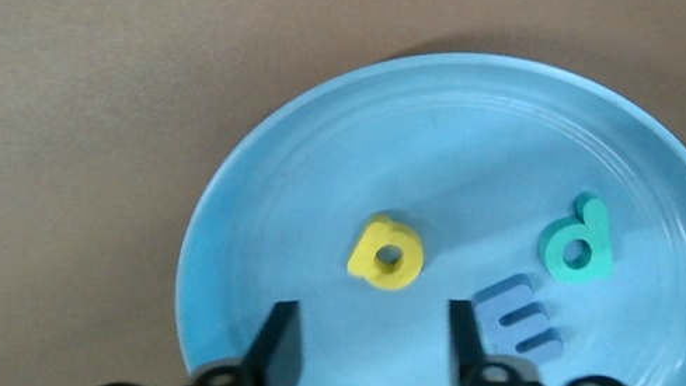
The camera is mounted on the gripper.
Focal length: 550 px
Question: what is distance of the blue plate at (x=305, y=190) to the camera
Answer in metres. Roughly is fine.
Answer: 0.20

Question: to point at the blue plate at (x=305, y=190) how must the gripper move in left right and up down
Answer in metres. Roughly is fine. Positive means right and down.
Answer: -0.03, -0.04

